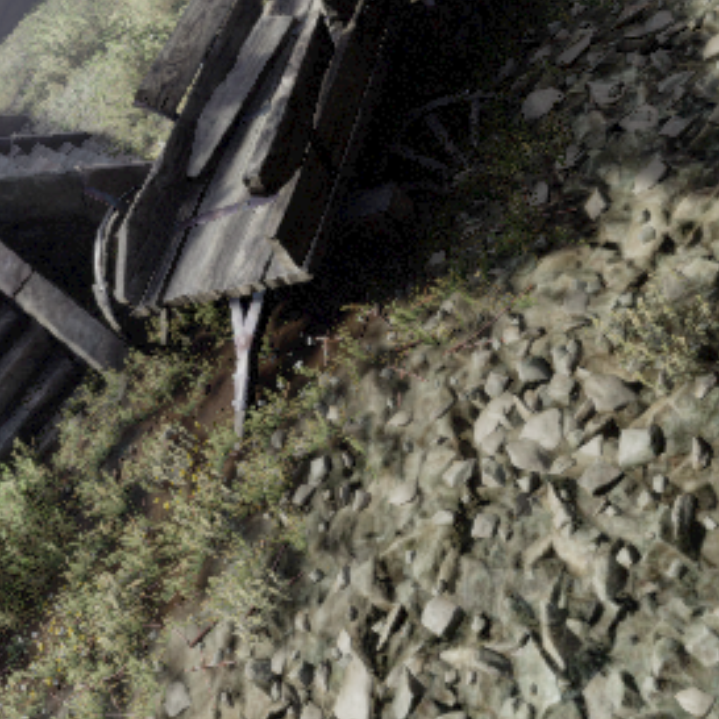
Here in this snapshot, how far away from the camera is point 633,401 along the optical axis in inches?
132

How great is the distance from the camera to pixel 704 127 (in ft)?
12.8

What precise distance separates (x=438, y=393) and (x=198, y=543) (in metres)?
1.46

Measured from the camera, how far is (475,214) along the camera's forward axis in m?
4.57

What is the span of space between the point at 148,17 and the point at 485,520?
10040mm

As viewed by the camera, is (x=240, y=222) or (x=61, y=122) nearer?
(x=240, y=222)

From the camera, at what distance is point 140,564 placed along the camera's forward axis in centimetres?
453

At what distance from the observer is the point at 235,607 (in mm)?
4010

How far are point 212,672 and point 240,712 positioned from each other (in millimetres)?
289

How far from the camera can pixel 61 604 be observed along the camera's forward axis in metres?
4.98

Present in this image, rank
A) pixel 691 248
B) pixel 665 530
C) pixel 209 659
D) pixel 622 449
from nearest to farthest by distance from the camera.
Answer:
pixel 665 530
pixel 622 449
pixel 691 248
pixel 209 659

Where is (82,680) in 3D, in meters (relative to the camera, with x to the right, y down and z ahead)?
(-1.45, 1.63, 4.44)

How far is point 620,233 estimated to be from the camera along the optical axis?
3859mm

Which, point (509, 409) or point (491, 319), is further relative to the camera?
point (491, 319)

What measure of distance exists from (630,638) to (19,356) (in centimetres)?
497

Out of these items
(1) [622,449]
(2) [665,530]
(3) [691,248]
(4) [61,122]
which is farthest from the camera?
(4) [61,122]

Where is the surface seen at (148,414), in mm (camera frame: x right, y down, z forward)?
(-1428, 344, 5568)

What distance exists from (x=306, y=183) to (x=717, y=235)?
188cm

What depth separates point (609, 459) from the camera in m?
3.29

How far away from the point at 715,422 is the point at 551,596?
0.82 metres

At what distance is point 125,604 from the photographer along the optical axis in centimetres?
454

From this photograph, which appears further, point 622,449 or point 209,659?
point 209,659

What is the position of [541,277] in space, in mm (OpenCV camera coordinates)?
(814, -403, 4009)
